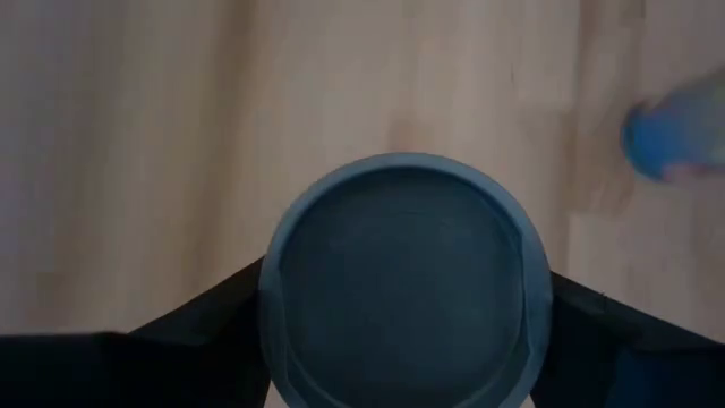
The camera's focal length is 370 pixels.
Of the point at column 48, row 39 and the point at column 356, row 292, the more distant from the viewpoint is the point at column 48, row 39.
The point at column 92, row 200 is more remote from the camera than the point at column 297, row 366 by 19.6 cm.
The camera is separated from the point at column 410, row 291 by 8.7 cm.
